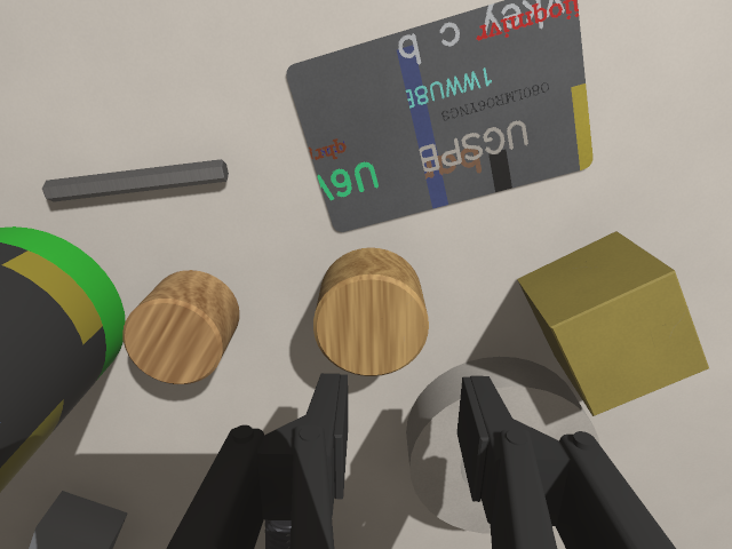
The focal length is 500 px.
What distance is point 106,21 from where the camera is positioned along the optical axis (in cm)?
14.6

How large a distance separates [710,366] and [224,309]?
0.590 feet

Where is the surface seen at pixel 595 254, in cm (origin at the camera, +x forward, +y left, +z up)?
(16.3, -7.4, 0.6)

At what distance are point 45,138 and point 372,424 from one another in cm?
15.2

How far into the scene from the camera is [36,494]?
21.6 centimetres

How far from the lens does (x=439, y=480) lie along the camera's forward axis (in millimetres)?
187

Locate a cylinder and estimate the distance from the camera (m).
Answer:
(371, 312), 0.152 m

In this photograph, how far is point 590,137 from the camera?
6.16 inches

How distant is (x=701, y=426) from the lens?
0.656ft

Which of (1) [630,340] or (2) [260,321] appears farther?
(2) [260,321]

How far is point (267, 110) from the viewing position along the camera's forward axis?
0.155 m

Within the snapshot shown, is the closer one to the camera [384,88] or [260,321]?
[384,88]

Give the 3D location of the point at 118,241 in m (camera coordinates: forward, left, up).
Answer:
(0.172, 0.085, 0.011)

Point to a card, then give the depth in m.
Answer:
(446, 111), 0.154 m

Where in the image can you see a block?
[614,321]

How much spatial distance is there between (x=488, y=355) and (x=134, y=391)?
137 mm

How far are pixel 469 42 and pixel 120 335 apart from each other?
0.501ft

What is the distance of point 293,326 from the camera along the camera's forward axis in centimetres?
18.4

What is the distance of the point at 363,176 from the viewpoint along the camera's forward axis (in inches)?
6.36
